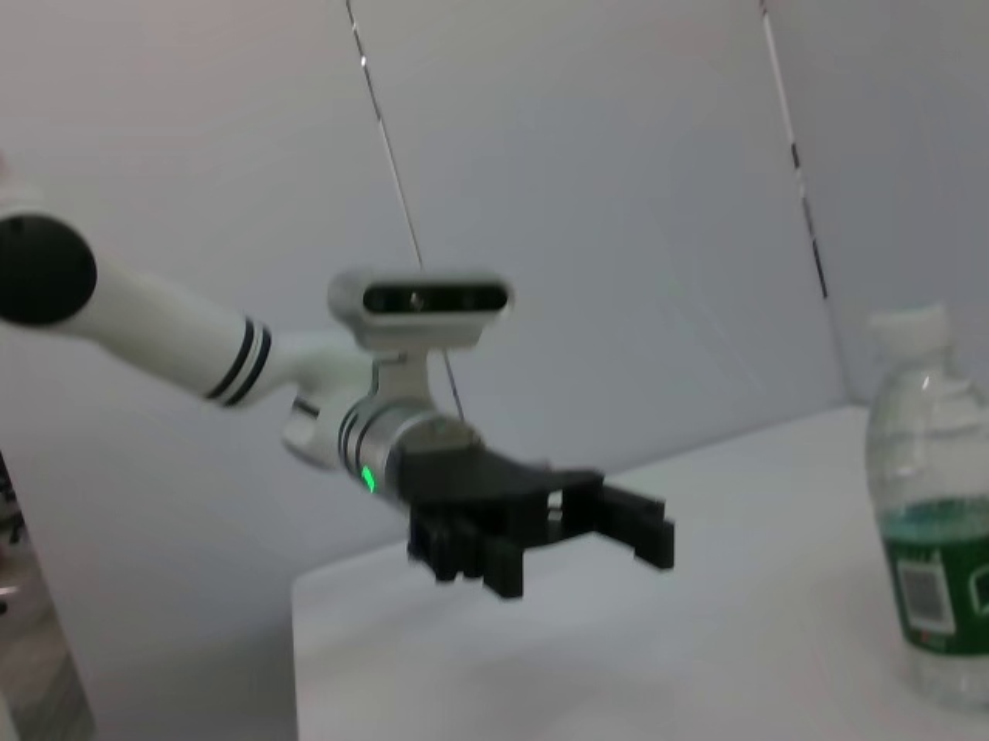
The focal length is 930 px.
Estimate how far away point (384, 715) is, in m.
0.54
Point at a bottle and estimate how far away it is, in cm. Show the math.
Position in the image: (937, 525)
Edge pixels: (926, 306), (926, 697)
Apparent span = 697 - 306 = 391 px
Physical span: about 17.5 cm
Distance from the camera = focal length * physical span / apparent span = 930 * 17.5 / 391 = 41.6 cm
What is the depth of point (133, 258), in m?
0.83
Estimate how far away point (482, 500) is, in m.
0.44
